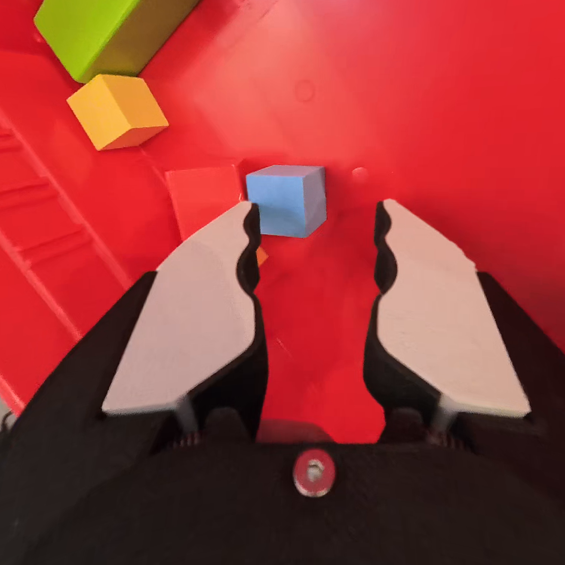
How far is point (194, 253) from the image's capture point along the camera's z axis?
10.0 cm

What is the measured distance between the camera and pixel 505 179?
0.398 ft

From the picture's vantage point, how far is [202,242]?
0.104m

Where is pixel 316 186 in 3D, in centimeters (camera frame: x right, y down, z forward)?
(1.4, -4.1, 13.8)

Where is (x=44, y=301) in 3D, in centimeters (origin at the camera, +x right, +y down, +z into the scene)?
(-8.7, 0.5, 14.0)

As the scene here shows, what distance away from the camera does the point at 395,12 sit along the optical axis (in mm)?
110

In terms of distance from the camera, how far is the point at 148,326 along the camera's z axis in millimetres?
81

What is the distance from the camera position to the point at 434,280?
86 millimetres

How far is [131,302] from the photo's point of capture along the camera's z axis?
8.7 centimetres

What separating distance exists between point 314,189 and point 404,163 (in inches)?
1.54

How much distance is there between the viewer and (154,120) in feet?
0.536

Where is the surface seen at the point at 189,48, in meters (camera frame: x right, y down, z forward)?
(-0.042, -0.108, 0.148)

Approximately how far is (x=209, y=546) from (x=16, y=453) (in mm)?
37

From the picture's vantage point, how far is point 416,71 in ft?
0.381
